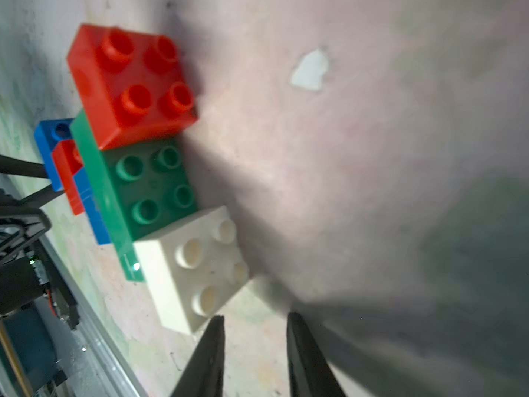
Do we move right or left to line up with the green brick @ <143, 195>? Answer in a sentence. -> To bring the tool in line with the green brick @ <143, 195>, nudge it left.
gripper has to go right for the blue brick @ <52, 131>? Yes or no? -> No
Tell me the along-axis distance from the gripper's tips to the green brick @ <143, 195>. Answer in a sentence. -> The approach-axis offset between the TCP and the green brick @ <143, 195> is 1.8 cm.
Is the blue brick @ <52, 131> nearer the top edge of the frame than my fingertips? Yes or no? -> Yes.
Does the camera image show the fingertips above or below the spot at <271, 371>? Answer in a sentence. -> In the camera image, the fingertips are above the spot at <271, 371>.
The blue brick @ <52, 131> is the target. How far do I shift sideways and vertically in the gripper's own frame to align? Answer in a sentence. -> The in-plane displacement from the gripper axis to the blue brick @ <52, 131> amounts to 11.1 cm left and 4.8 cm up.
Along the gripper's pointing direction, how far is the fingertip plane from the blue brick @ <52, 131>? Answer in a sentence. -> Ignoring sideways offset, the blue brick @ <52, 131> is ahead of the fingertips along the approach axis by 7.2 cm.
